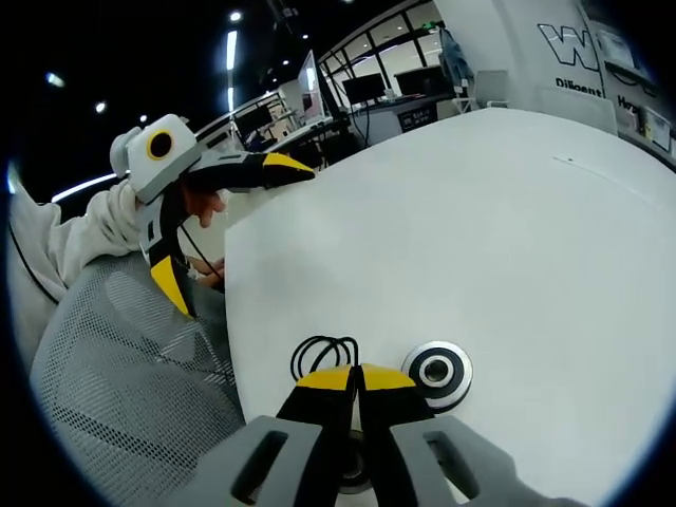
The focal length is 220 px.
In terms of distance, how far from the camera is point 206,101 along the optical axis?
317.2 cm

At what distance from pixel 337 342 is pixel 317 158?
3588 millimetres

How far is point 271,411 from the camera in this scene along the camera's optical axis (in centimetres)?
13.3

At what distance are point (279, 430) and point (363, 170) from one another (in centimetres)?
45.0

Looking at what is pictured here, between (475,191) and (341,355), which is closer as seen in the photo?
(341,355)

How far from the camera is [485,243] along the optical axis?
0.18 m

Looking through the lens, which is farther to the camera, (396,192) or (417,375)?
(396,192)

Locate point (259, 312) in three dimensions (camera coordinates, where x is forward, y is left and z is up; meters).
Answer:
(0.224, 0.096, -0.057)

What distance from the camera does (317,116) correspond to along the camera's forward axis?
625mm

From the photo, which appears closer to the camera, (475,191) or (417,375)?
(417,375)

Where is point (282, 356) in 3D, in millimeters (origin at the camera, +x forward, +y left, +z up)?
(171, 55, -82)

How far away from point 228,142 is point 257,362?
624.1cm

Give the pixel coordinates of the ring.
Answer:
(454, 370)

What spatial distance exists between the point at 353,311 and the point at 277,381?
0.09m

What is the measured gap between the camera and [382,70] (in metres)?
3.01

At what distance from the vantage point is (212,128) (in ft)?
14.05

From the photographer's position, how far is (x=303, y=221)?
0.35 meters

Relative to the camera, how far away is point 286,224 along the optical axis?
0.36 meters
